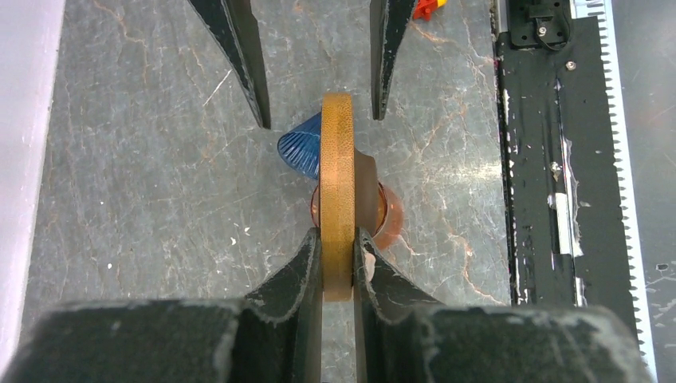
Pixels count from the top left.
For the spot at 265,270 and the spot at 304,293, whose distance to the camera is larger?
the spot at 265,270

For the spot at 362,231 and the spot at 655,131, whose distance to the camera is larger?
the spot at 655,131

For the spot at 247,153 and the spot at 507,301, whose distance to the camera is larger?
the spot at 247,153

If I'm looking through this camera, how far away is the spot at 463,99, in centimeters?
43.8 centimeters

